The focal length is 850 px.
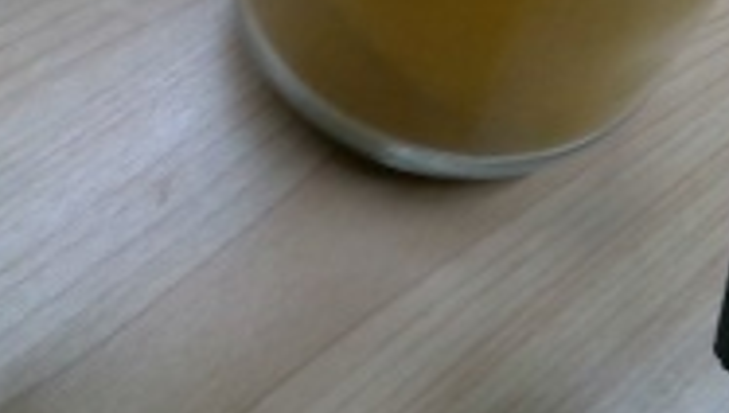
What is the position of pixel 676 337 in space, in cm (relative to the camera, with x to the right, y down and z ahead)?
(5.5, 2.3, 16.5)

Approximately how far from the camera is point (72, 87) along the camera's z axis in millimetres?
161

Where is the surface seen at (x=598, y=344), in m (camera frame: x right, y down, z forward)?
(0.041, 0.024, 0.162)

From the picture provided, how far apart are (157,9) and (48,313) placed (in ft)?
0.224

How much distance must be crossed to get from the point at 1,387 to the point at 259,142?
0.065 m

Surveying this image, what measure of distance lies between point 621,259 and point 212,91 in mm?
85

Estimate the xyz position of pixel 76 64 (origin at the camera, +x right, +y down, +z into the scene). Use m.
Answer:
(-0.058, -0.029, 0.163)

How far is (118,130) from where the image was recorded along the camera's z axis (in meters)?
0.159

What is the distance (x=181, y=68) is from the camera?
168 millimetres

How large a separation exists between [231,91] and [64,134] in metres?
0.034

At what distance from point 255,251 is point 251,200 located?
0.010 m

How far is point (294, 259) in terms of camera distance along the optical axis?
0.156 m

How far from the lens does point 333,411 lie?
14.6cm

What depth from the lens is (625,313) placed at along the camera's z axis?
16.5 cm

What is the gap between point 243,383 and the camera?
0.475 ft

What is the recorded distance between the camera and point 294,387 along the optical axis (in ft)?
0.480

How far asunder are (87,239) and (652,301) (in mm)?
104

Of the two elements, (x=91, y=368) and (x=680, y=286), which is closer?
(x=91, y=368)

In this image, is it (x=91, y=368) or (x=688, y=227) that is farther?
(x=688, y=227)

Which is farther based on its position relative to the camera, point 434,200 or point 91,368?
point 434,200

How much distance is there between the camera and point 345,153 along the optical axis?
0.168 m
